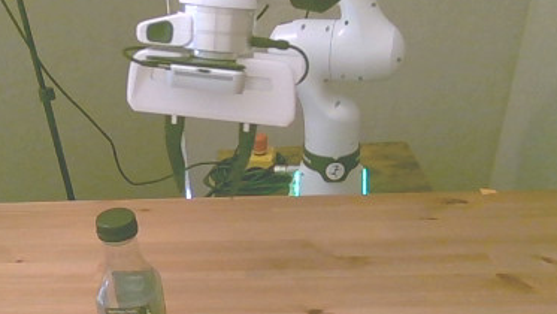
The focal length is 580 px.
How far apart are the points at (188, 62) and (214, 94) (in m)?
0.046
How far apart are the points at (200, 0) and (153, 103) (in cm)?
13.3
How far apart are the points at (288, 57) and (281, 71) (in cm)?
2.1
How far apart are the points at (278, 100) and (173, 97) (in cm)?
12.2
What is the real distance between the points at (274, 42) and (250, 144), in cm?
11.9
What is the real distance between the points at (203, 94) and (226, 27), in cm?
8.4
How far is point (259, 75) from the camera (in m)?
0.664
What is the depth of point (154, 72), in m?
0.676
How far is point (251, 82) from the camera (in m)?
0.668
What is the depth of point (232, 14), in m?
0.620
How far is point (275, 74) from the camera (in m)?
0.658
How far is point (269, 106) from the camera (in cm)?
67.3
